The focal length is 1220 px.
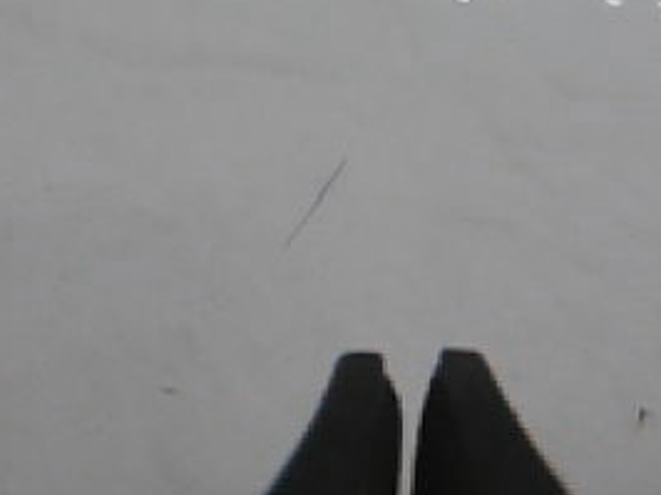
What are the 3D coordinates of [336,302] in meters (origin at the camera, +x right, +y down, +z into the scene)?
(0.001, 0.009, 0.214)

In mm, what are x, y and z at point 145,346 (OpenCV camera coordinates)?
(-31, 16, 213)

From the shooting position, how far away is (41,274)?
0.215 meters

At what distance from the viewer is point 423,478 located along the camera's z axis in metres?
0.101

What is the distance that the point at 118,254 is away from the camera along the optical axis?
21.5 cm

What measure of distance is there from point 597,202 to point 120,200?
8.4 centimetres

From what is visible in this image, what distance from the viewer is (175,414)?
21.2 centimetres

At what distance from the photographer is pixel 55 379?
0.213 m

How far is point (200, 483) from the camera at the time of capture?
0.692 ft

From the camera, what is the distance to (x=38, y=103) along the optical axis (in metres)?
0.218

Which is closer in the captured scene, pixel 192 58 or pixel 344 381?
pixel 344 381

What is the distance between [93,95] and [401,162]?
56mm

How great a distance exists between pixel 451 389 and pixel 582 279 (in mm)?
114

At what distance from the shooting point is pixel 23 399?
0.213 metres

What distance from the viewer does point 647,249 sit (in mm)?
214

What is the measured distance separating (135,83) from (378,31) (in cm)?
4.4

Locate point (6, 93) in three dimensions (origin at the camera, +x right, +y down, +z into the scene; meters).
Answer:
(-0.057, -0.027, 0.218)

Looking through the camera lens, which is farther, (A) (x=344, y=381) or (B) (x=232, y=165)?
(B) (x=232, y=165)

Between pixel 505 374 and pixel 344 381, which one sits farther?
pixel 505 374

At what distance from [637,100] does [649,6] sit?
18 mm

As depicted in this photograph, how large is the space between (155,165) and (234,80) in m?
0.020
